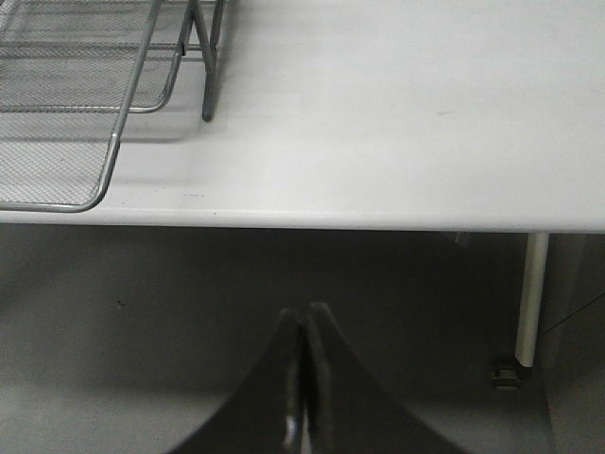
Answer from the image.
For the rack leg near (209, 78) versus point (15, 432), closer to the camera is the rack leg near (209, 78).
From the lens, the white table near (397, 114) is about 0.480 meters away.
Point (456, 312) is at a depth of 1.111 meters.
